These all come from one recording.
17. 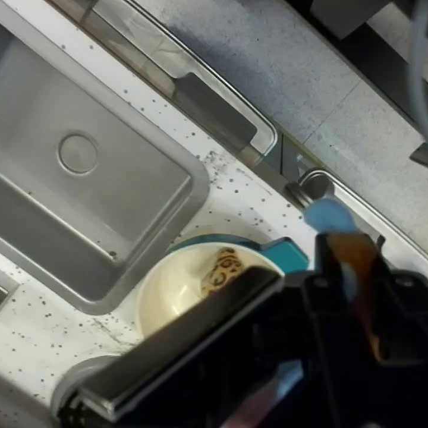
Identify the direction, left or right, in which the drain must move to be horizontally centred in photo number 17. right
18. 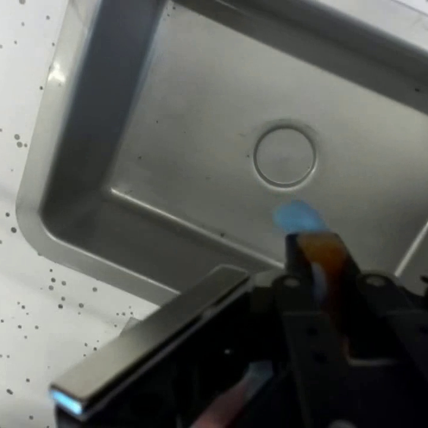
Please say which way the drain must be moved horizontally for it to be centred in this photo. left
